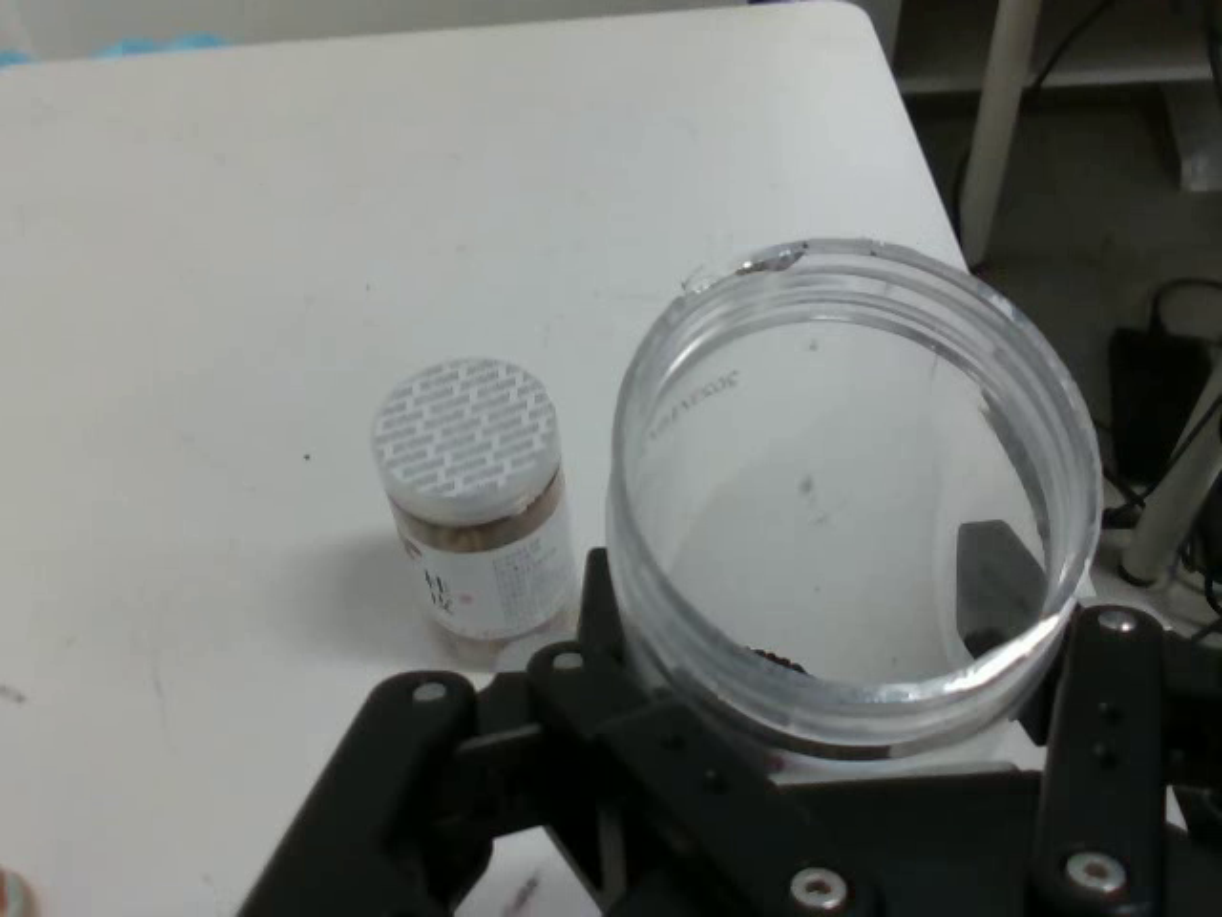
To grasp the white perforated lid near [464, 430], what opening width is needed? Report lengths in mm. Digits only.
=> 62
